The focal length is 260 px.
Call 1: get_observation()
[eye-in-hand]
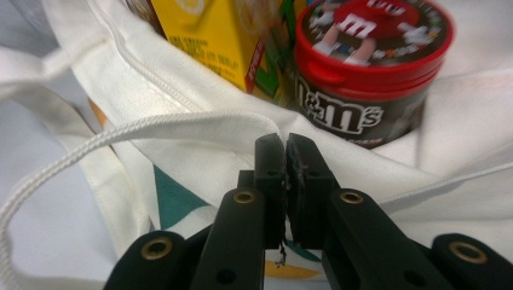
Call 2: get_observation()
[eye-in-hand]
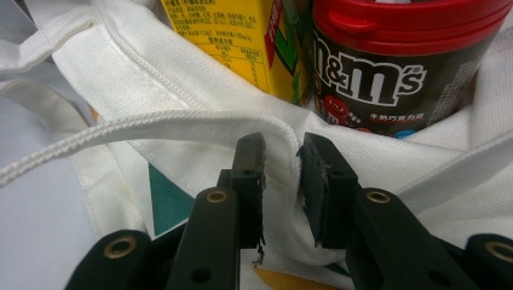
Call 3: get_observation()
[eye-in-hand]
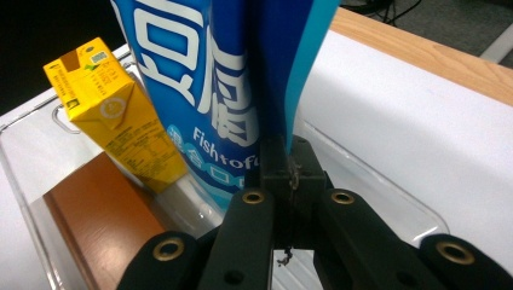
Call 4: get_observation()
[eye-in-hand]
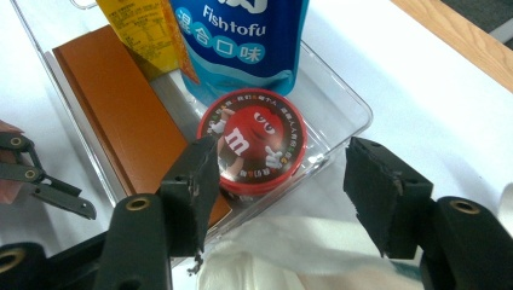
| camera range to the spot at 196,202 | 75 mm |
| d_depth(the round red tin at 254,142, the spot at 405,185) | 82 mm |
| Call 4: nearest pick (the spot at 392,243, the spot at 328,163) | the spot at 392,243 |
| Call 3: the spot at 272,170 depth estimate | 81 mm |
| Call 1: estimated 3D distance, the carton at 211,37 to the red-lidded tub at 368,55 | 62 mm |
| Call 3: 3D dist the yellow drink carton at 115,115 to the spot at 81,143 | 157 mm |
